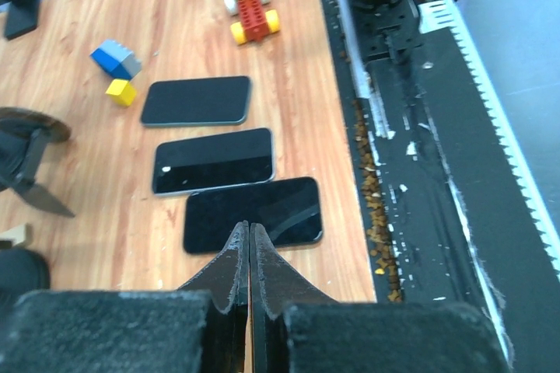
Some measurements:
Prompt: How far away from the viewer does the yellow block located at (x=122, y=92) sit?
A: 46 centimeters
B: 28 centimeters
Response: A

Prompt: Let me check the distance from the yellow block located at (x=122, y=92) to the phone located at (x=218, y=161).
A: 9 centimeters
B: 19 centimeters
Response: B

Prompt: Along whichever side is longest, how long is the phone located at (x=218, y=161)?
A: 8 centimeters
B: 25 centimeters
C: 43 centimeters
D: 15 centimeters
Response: D

